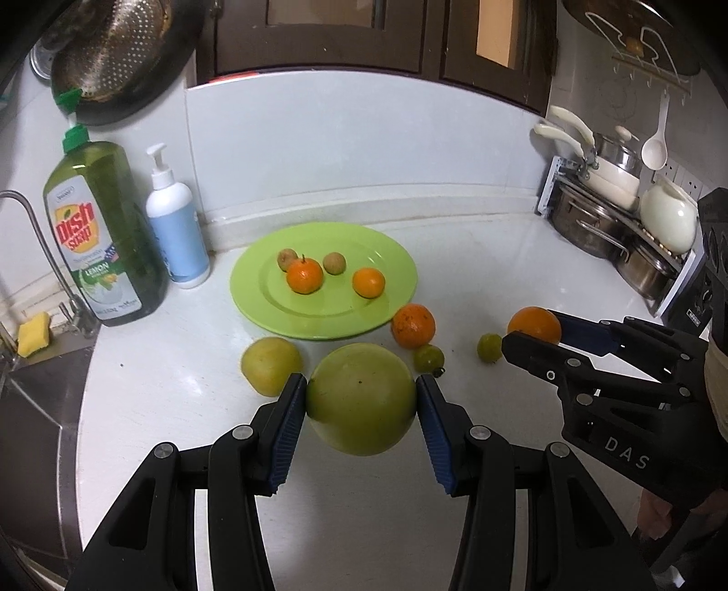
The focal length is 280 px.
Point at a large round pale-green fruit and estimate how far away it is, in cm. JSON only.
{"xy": [360, 393], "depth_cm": 9.6}
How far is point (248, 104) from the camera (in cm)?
26.4
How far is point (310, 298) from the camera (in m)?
0.306
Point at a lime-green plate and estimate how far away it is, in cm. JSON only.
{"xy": [332, 313], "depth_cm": 29.0}
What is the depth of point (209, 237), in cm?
35.6
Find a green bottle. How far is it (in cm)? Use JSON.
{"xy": [132, 280], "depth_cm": 23.9}
